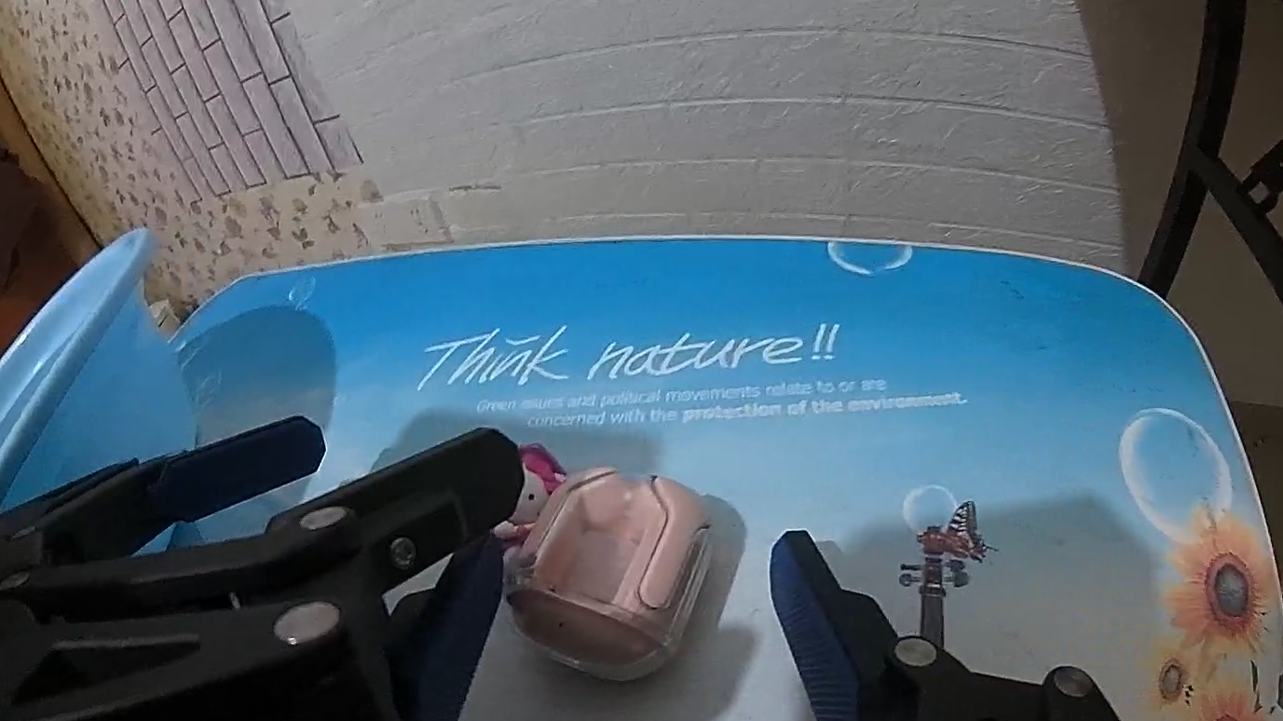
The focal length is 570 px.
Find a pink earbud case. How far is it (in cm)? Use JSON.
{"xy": [619, 571], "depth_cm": 11.4}
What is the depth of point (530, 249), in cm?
25.6
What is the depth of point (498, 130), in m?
0.669
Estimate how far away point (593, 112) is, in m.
0.614
